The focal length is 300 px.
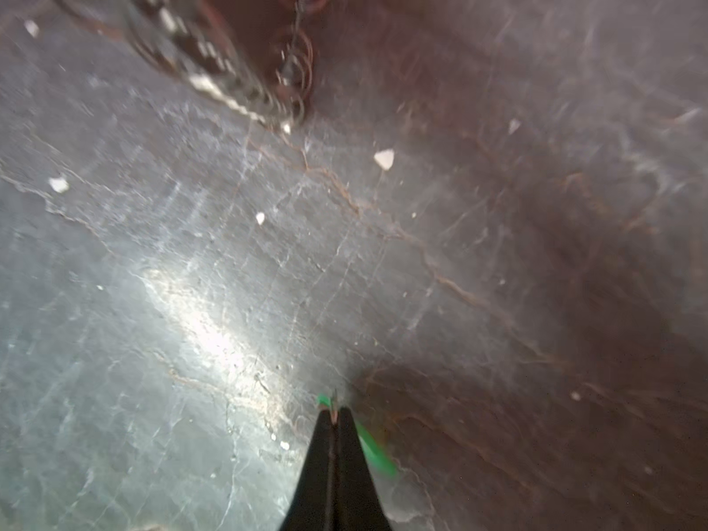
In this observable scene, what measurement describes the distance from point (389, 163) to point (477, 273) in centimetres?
6.1

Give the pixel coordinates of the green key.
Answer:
(373, 452)

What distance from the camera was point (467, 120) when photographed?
5.50 inches

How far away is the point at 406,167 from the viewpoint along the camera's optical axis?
138 mm

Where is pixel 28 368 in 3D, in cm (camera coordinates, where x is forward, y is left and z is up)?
(12.9, 15.3, -4.5)

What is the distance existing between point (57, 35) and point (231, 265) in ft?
0.47

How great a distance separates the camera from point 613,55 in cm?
14.3

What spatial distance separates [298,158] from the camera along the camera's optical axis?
0.14 m

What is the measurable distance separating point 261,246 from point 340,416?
78 millimetres

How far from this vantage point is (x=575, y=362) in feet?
0.45

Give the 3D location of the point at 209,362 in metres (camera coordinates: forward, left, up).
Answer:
(0.131, 0.066, -0.041)

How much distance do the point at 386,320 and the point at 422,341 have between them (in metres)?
0.02

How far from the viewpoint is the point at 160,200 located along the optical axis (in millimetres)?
134

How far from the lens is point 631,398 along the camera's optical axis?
13.6cm

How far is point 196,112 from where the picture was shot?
0.447ft
